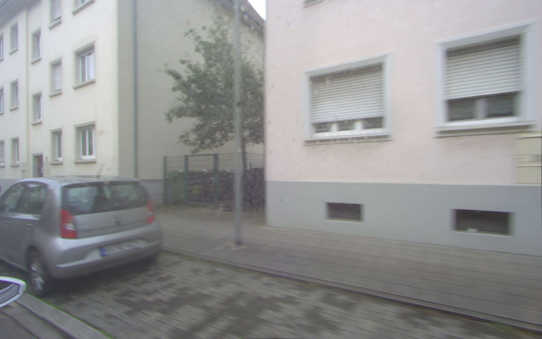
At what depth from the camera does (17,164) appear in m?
15.5

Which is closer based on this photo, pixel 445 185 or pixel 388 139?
pixel 445 185

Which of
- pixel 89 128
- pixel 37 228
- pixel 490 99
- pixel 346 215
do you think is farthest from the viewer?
pixel 89 128

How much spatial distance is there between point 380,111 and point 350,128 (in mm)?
719

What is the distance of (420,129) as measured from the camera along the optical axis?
17.1 ft

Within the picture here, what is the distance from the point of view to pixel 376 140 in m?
5.59

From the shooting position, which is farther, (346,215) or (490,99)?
(346,215)

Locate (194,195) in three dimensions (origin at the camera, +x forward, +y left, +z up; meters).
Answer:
(11.62, 3.20, -0.82)

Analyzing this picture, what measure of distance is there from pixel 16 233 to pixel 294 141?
202 inches

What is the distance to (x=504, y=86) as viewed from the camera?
4.71 m

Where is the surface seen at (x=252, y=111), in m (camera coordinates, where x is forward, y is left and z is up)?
(8.19, 0.56, 1.79)

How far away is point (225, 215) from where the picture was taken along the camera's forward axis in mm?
8884

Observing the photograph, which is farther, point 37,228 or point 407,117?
point 407,117

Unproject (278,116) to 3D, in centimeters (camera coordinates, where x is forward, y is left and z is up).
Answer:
(682, -18, 137)

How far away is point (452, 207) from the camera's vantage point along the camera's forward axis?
487 centimetres

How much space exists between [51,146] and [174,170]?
6.48m

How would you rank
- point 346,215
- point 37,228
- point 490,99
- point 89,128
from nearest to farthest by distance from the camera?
point 37,228, point 490,99, point 346,215, point 89,128

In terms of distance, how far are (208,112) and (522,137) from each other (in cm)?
817

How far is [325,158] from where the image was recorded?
20.4ft

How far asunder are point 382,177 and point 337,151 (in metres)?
1.07

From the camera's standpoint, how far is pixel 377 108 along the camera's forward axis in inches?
227

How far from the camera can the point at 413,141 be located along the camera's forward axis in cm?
528

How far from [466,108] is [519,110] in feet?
2.44
